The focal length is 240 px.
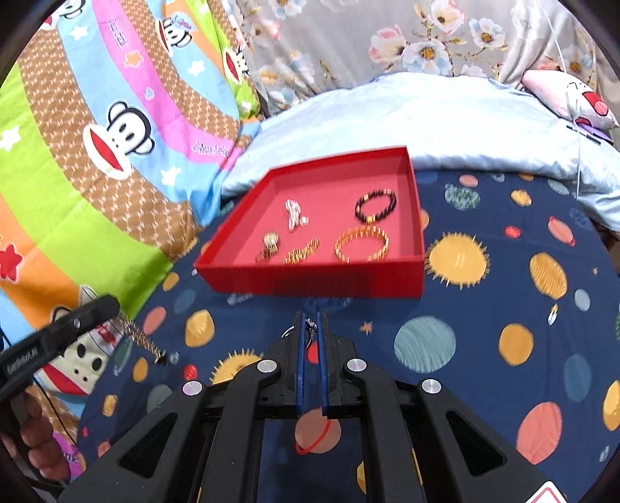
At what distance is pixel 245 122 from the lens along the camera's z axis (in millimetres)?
734

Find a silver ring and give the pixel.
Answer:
(310, 331)

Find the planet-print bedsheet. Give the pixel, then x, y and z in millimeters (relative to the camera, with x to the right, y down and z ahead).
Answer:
(484, 310), at (145, 42, 160)

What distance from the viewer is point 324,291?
0.219 metres

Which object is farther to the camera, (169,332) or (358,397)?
(169,332)

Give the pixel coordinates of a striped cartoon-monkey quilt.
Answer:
[97, 155]

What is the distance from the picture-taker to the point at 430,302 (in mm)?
186

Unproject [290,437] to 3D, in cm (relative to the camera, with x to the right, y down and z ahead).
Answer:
(-1.6, 13.3, 14.4)

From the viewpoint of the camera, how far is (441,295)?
0.186 metres

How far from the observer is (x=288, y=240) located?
12.33 inches

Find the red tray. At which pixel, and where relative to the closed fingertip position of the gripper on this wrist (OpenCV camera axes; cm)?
[310,279], offset (-0.2, -2.0, 7.9)

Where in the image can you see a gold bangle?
[362,244]

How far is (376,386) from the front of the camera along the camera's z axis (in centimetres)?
6.8

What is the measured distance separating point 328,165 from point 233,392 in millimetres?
367

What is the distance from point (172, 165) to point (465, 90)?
101.3cm

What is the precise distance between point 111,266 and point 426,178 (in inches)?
20.58

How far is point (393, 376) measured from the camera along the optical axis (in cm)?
15.5

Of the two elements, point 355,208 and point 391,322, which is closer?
point 391,322

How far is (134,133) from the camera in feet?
1.322

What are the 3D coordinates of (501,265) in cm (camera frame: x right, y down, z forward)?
(18.5, 0.5, 18.0)

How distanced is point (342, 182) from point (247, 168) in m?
0.232

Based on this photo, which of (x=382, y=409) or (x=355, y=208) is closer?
(x=382, y=409)

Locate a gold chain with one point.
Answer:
(138, 333)
